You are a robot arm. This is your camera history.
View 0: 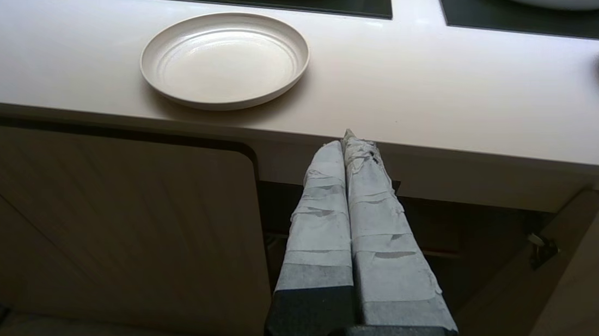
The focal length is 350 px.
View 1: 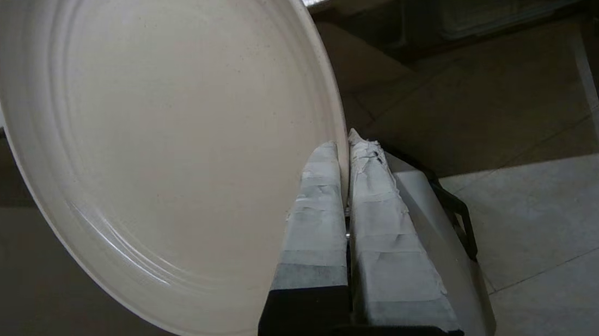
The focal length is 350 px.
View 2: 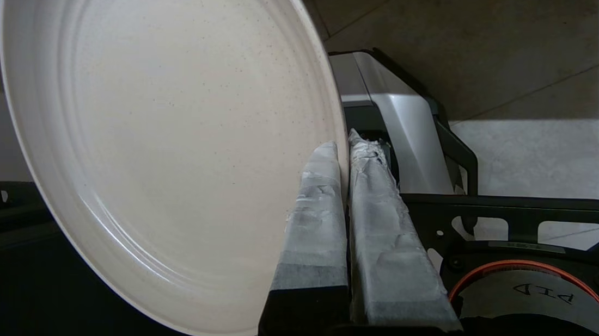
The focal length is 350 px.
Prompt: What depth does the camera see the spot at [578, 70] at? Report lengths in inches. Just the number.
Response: 26.9

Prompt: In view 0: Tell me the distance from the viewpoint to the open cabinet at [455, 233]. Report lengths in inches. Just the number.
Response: 30.5

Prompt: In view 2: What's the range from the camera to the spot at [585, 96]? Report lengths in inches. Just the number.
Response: 27.2

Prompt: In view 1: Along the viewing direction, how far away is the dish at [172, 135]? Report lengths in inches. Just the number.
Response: 7.6

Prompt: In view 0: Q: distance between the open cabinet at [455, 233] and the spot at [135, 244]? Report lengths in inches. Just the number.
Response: 26.0

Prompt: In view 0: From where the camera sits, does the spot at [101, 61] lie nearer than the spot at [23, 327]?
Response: yes

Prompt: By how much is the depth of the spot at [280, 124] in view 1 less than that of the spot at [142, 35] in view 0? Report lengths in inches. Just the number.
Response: 12.5

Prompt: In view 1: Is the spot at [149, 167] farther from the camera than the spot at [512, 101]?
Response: no

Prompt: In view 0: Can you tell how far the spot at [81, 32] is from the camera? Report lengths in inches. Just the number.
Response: 19.1

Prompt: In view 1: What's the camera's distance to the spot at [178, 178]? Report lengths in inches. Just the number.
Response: 7.8

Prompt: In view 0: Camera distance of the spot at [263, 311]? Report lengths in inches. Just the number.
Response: 31.9

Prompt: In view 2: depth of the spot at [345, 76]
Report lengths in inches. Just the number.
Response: 27.3

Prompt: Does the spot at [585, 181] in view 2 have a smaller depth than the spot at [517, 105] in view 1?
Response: yes

